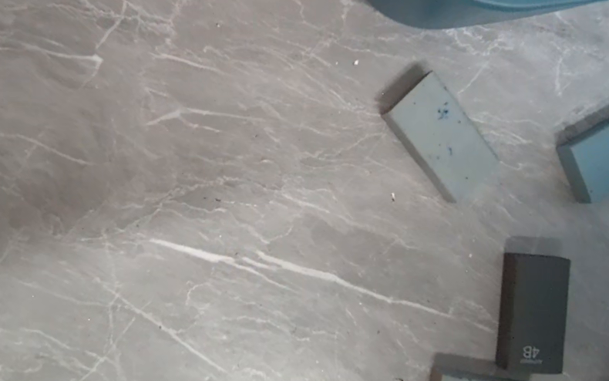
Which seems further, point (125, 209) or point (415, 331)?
point (415, 331)

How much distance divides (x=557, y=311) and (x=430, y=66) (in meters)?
0.107

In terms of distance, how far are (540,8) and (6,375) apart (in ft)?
0.696

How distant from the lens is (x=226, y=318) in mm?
200

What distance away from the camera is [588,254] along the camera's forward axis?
0.229 meters

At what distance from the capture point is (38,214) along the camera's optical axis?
0.188 metres

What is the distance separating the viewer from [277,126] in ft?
0.667

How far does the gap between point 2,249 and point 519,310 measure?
200 millimetres

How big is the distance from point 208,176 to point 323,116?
5.0 centimetres

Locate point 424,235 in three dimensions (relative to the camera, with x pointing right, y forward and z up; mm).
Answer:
(48, 215, -17)

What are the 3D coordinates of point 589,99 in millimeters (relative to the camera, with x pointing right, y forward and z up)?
(122, 228, 37)

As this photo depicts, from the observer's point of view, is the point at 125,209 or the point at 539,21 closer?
the point at 125,209

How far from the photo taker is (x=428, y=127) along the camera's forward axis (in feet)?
0.671

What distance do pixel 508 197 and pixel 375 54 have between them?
7.9cm

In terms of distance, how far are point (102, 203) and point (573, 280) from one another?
0.197 metres

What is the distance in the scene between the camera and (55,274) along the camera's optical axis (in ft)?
0.619

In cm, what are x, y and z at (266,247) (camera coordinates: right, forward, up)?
(-1.6, 20.3, -2.1)

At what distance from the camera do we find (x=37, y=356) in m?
0.188

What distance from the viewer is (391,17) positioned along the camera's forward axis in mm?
199

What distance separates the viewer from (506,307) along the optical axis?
21.6 centimetres

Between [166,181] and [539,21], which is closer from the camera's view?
[166,181]
